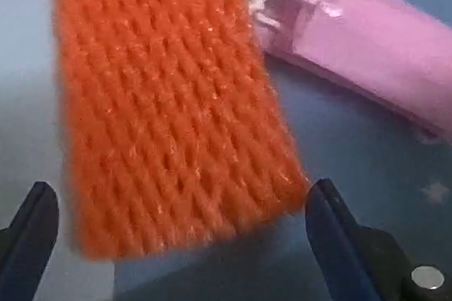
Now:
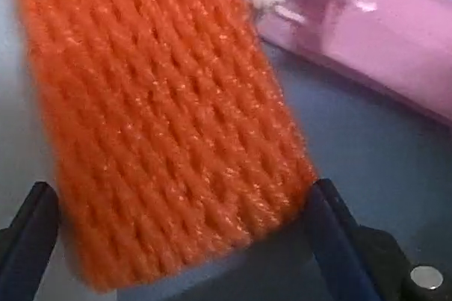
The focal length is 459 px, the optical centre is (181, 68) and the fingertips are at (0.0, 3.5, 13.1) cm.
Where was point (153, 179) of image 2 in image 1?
[151, 171]
